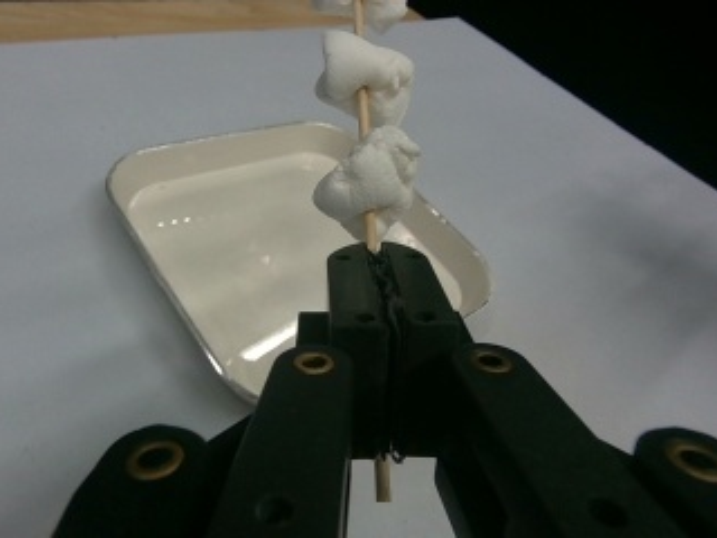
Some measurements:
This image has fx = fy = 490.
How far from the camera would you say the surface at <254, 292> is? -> From the viewpoint of this photo, the surface at <254, 292> is 21.6 cm away.
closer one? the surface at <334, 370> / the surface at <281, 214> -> From the camera's viewpoint, the closer of the surface at <334, 370> and the surface at <281, 214> is the surface at <334, 370>.
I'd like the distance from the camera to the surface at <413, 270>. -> The camera sees the surface at <413, 270> at a depth of 9.5 cm.
